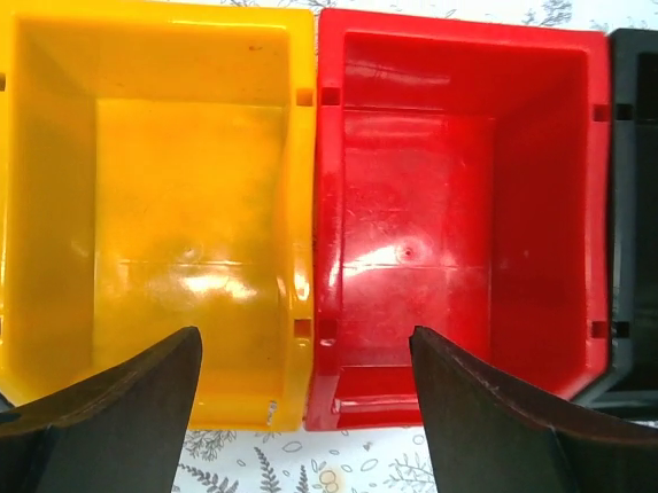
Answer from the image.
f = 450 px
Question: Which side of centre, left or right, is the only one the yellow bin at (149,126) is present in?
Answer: left

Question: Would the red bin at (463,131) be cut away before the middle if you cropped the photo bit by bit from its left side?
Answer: no

